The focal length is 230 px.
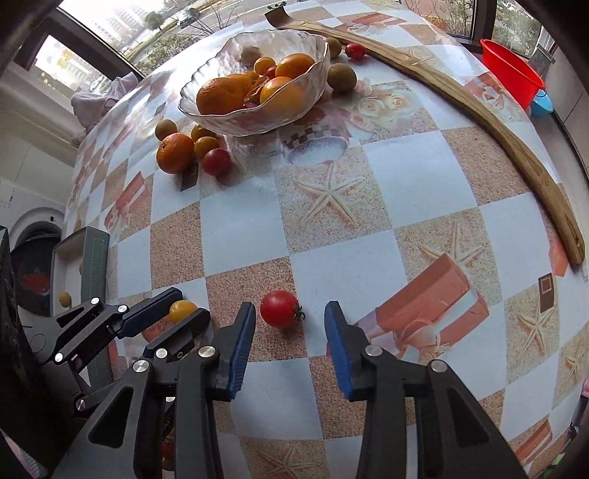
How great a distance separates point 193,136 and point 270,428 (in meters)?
0.242

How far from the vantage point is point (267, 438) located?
0.121 meters

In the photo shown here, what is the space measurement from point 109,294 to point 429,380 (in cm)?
29.2

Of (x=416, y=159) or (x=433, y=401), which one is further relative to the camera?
(x=416, y=159)

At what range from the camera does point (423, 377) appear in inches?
2.48

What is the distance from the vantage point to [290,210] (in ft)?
0.480

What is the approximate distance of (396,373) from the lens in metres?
0.061

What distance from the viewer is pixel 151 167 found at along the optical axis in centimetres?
21.0

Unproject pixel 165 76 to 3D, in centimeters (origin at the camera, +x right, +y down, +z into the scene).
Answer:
(-21.7, -30.8, 26.3)

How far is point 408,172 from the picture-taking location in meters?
0.126

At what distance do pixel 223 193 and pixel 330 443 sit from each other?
19.8 centimetres

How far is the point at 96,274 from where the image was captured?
0.630ft

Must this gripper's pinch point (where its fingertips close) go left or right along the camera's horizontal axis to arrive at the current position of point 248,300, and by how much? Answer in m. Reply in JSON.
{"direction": "left", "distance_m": 0.028}

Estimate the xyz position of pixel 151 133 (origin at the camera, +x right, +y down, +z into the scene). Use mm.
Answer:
(-182, -157, 229)

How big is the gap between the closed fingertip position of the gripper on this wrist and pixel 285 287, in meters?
0.017

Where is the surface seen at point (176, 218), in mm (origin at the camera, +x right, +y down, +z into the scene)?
(-98, -29, 179)

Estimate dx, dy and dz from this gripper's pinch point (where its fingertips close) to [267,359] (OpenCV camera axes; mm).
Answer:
(-15, 32, 4)

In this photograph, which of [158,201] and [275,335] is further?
[158,201]

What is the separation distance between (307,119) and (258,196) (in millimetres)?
75

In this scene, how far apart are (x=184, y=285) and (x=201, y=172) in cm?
9.7

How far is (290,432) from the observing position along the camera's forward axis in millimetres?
118

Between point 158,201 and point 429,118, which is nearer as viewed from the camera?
point 429,118

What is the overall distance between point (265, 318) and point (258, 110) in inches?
4.95

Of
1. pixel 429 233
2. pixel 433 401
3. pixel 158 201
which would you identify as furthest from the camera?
pixel 158 201

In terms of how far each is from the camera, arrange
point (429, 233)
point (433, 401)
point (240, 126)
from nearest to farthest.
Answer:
point (433, 401), point (429, 233), point (240, 126)

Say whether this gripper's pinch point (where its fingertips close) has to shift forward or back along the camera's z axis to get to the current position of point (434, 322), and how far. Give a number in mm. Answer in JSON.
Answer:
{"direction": "back", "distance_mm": 23}

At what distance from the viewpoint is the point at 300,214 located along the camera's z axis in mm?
144
